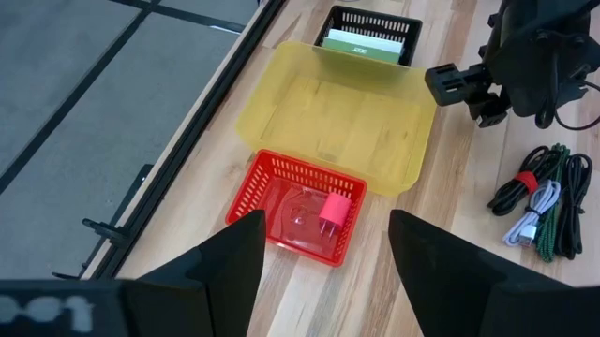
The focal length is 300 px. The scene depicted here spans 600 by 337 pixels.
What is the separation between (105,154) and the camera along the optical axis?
1449 mm

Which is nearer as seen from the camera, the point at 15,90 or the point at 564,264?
the point at 564,264

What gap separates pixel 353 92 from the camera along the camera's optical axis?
1.688 ft

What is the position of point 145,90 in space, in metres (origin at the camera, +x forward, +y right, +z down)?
(1.603, -0.832, -0.432)

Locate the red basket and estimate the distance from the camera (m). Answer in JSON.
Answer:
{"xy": [299, 206], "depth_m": 0.433}

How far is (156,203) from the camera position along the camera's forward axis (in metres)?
0.45

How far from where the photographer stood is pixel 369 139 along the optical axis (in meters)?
0.47

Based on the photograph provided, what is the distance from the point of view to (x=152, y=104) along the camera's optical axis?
61.34 inches

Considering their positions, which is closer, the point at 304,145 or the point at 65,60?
the point at 304,145

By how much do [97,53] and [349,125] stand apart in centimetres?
189.8

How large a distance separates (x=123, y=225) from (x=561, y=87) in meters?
0.55

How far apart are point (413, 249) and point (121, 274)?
0.45 meters

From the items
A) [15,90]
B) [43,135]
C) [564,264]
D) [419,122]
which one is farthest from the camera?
[15,90]

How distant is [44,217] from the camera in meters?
1.34

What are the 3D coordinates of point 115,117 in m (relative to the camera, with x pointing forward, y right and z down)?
(1.541, -0.954, -0.277)

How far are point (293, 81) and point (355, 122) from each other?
135mm

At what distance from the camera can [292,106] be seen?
51.1 centimetres

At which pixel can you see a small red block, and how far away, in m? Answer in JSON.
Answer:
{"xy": [332, 214], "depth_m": 0.394}

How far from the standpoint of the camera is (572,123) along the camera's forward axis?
0.46m
